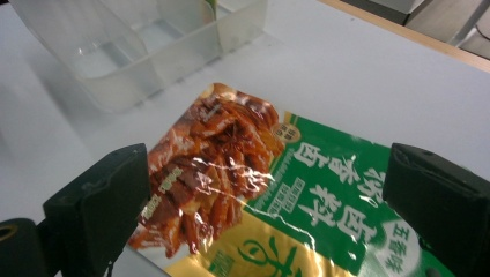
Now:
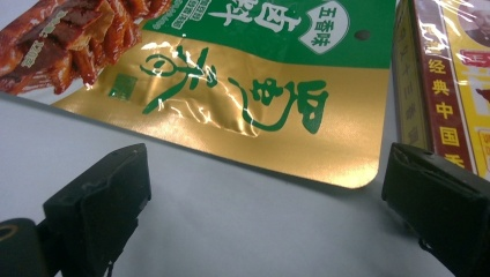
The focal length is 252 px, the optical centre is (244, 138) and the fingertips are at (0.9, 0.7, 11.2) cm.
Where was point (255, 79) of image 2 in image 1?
out of view
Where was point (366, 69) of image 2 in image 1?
out of view
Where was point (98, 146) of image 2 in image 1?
out of view
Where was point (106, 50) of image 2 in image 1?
[211, 222]
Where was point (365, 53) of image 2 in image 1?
out of view
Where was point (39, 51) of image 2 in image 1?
[157, 205]
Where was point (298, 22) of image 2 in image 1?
[374, 233]
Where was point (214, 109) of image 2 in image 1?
out of view
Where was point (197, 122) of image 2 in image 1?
out of view
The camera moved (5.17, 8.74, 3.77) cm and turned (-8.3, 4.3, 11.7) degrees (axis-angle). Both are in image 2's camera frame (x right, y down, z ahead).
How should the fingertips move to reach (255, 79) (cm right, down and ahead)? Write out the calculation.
In image 1: out of view, so can't triangulate
Depth by eye ≈ 12.6 cm
Right of the camera = (x - centre x) · depth / focal length = (255 - 244) · 12.6 / 252 = 0.5 cm
Down from the camera = (y - centre y) · depth / focal length = (79 - 138) · 12.6 / 252 = -2.9 cm
From the fingertips = (right, down, depth) - fingertips = (0.5, -2.9, 12.6) - (0.9, 0.7, 11.2) = (-0.4, -3.6, 1.4) cm
Is that point where the fingertips would close? no
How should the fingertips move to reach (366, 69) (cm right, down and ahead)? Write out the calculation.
In image 1: out of view, so can't triangulate
Depth by eye ≈ 11.8 cm
Right of the camera = (x - centre x) · depth / focal length = (366 - 244) · 11.8 / 252 = 5.7 cm
Down from the camera = (y - centre y) · depth / focal length = (69 - 138) · 11.8 / 252 = -3.2 cm
From the fingertips = (right, down, depth) - fingertips = (5.7, -3.2, 11.8) - (0.9, 0.7, 11.2) = (4.8, -3.9, 0.6) cm
Is that point where the fingertips would close? no
